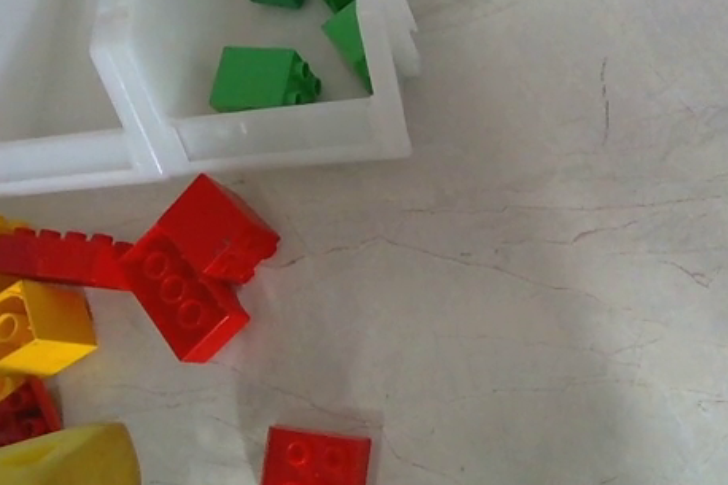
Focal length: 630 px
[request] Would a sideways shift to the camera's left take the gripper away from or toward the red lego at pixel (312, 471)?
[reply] Toward
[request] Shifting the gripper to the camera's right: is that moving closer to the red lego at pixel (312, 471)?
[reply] No
